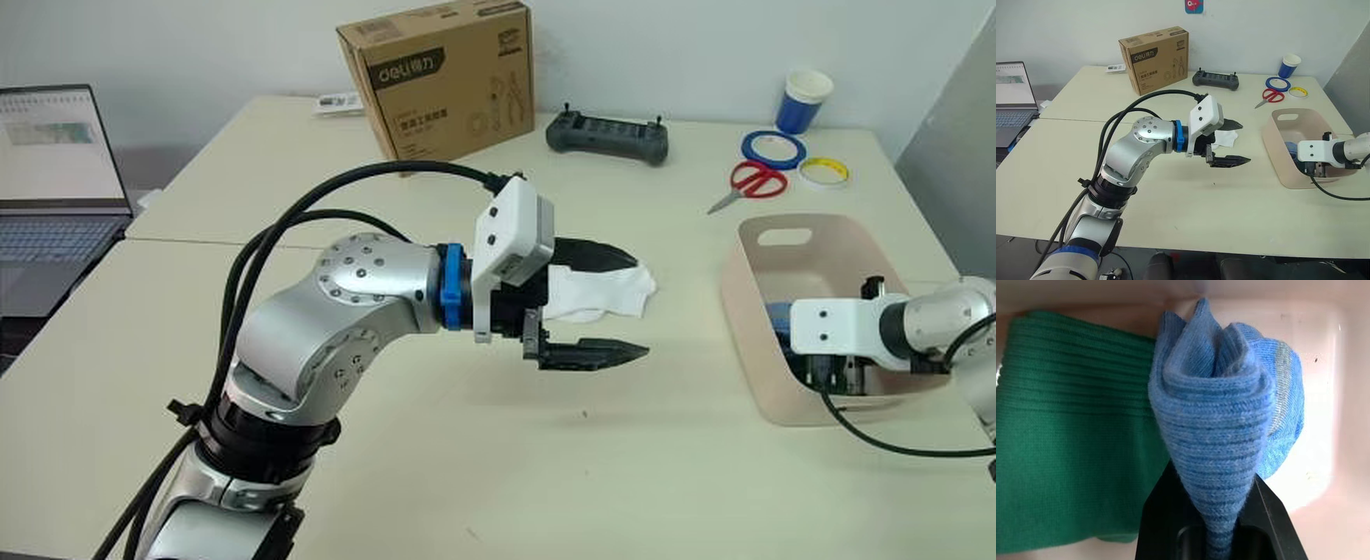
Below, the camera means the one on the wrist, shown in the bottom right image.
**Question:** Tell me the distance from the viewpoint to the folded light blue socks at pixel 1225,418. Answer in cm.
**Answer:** The camera is 5.3 cm from the folded light blue socks at pixel 1225,418.

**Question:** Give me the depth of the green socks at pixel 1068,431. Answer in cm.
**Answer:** The depth is 8.7 cm.

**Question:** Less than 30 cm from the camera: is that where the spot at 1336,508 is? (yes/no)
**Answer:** Yes

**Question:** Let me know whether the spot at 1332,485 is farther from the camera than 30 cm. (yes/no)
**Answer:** No

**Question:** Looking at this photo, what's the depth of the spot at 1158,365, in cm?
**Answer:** The depth is 6.7 cm.

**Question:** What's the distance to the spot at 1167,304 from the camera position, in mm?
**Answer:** Approximately 102 mm.

